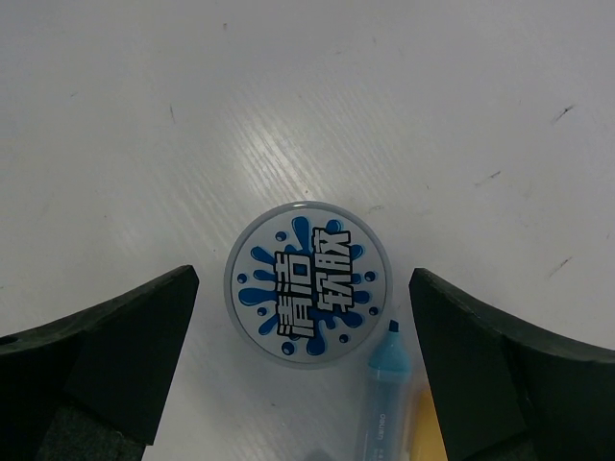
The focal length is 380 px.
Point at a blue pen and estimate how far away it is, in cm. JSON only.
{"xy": [381, 429], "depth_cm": 19.6}
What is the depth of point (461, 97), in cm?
21.0
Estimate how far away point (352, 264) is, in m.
0.140
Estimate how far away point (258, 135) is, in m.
0.207
